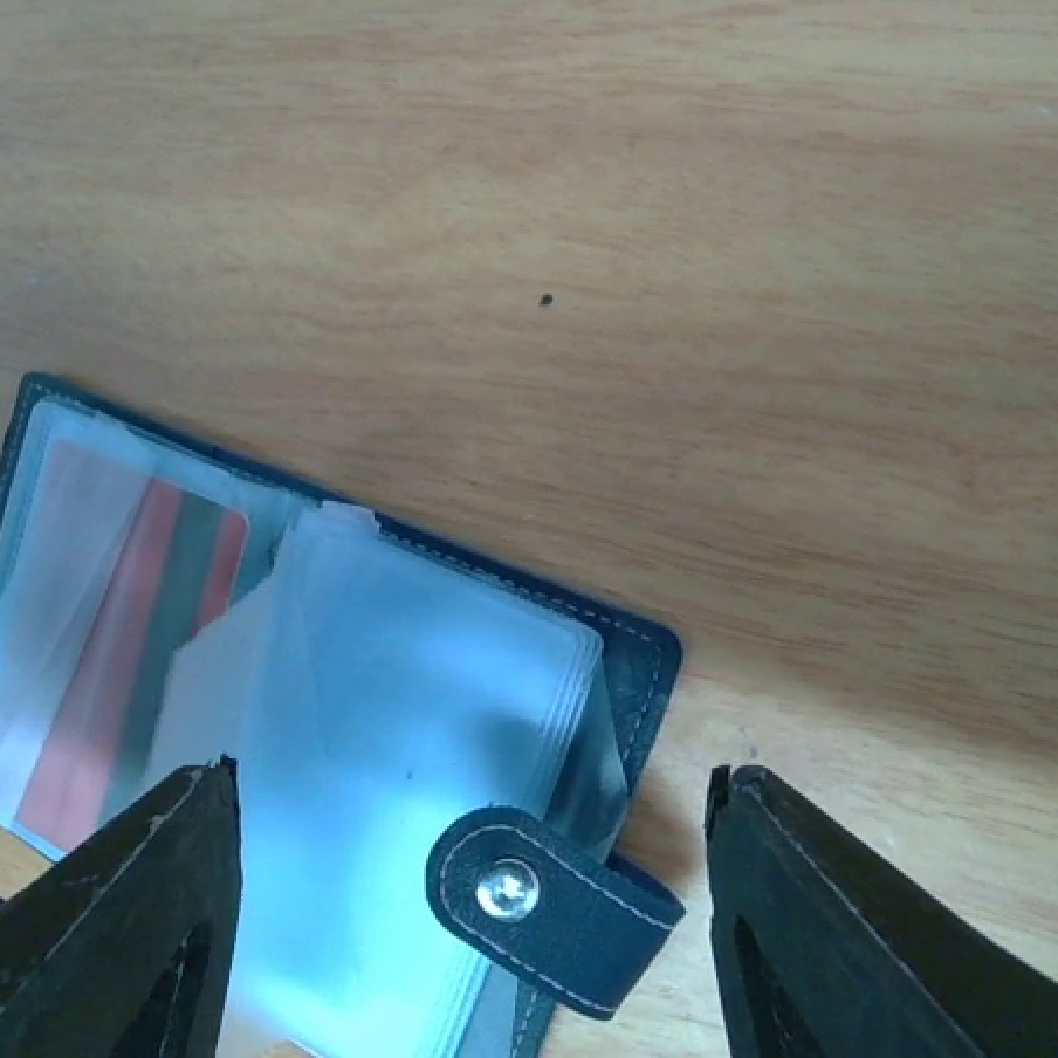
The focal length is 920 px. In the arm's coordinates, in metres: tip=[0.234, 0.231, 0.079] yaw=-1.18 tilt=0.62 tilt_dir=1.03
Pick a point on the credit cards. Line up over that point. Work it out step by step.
Credit cards: at (125, 637)
Spot straight below the gripper: (625, 703)
Error right in the image ≈ -0.104 m
Error up in the image ≈ 0.006 m
Image right, in the arm's axes = (cos(yaw), sin(yaw)) = (cos(-1.18), sin(-1.18)) = (0.381, -0.925)
Image up, in the arm's axes = (-sin(yaw), cos(yaw)) = (0.925, 0.381)
Move = error right × image right + error up × image up = -0.104 × (0.381, -0.925) + 0.006 × (0.925, 0.381) = (-0.034, 0.098) m
Target = tip + move = (0.234, 0.231) + (-0.034, 0.098) = (0.200, 0.329) m
Length of the move = √((-0.034)² + 0.098²) = 0.104 m
Already lined up (within 0.02 m)? 0.104 ≥ 0.02, so no
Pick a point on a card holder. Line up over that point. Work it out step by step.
Card holder: at (403, 733)
Spot straight below the gripper: (625, 703)
Error right in the image ≈ -0.039 m
Error up in the image ≈ -0.008 m
Image right, in the arm's axes = (cos(yaw), sin(yaw)) = (cos(-1.18), sin(-1.18)) = (0.381, -0.925)
Image up, in the arm's axes = (-sin(yaw), cos(yaw)) = (0.925, 0.381)
Move = error right × image right + error up × image up = -0.039 × (0.381, -0.925) + (-0.008) × (0.925, 0.381) = (-0.022, 0.033) m
Target = tip + move = (0.234, 0.231) + (-0.022, 0.033) = (0.212, 0.264) m
Length of the move = √((-0.022)² + 0.033²) = 0.040 m
Already lined up (within 0.02 m)? 0.040 ≥ 0.02, so no
